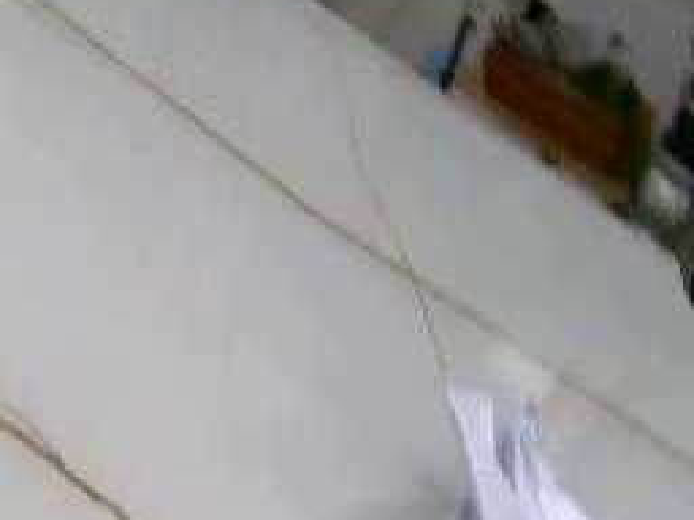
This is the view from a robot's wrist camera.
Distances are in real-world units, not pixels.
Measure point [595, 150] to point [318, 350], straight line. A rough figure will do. Close to 1.7 m.
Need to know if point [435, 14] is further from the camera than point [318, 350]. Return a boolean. true
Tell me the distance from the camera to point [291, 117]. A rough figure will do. Maybe 0.7 m.
